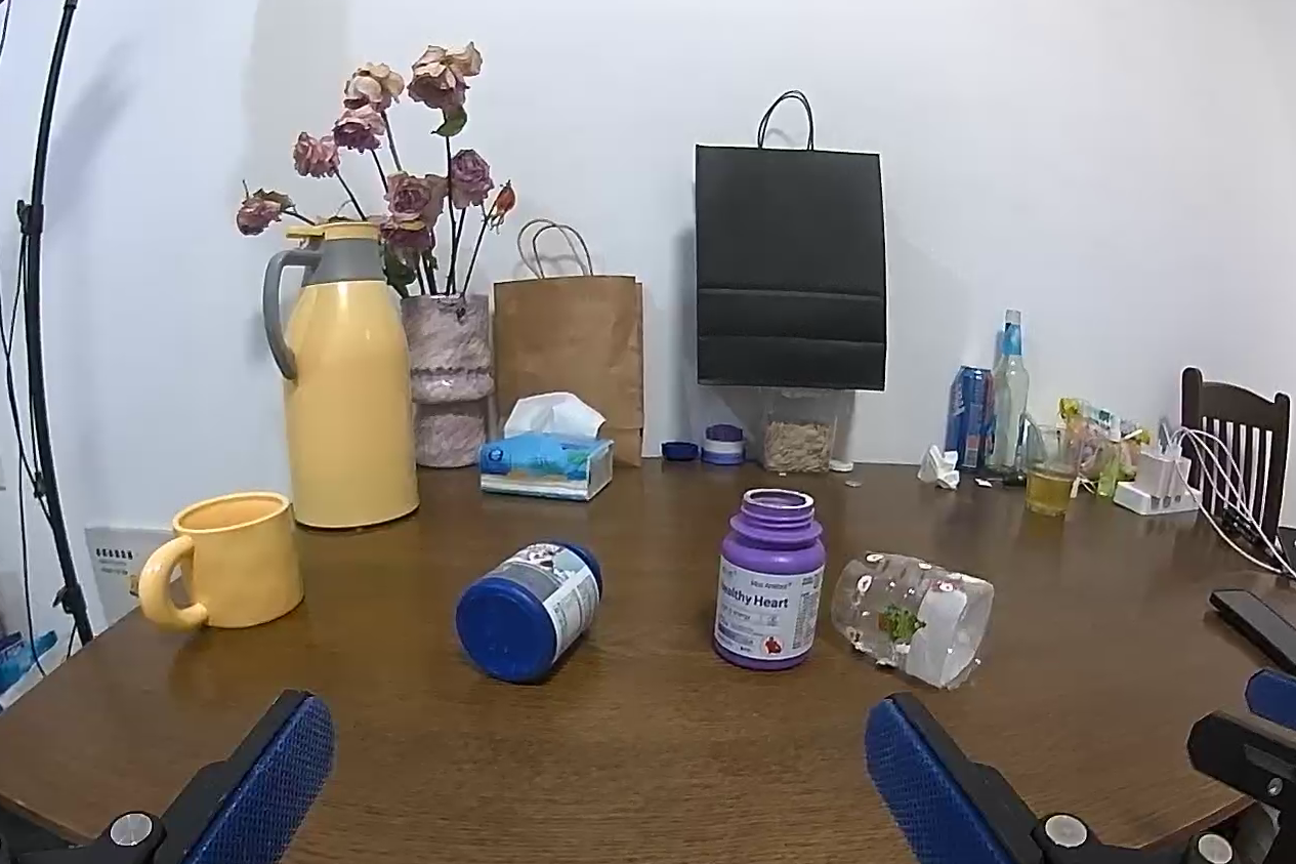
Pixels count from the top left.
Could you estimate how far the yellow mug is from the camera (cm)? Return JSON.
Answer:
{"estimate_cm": 38.6}
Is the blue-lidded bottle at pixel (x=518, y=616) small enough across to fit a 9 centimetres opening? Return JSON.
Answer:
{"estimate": true}
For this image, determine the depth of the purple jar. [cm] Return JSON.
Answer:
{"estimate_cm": 35.0}
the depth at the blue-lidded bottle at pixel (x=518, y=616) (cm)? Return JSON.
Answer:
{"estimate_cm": 33.7}
